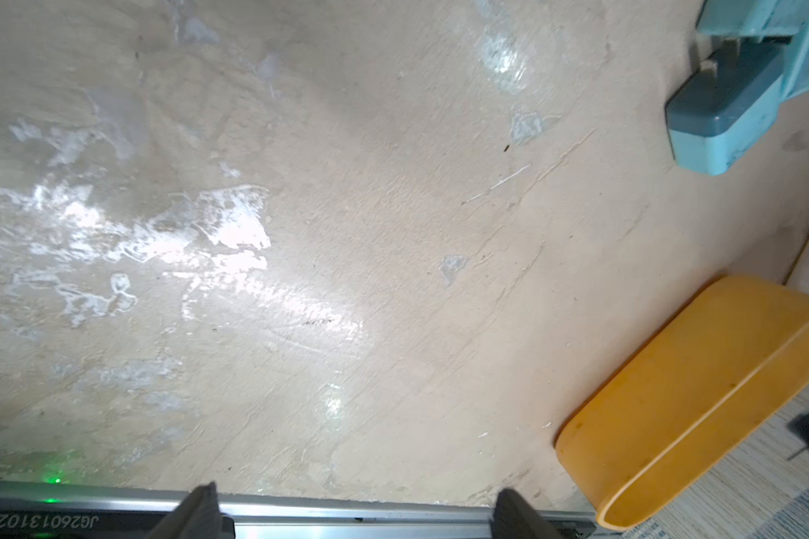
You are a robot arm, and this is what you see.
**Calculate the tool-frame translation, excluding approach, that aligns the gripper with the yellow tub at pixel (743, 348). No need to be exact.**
0.28m right, 0.07m down

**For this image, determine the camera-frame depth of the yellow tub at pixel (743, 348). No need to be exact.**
around 0.27m

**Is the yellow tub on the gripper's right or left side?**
right

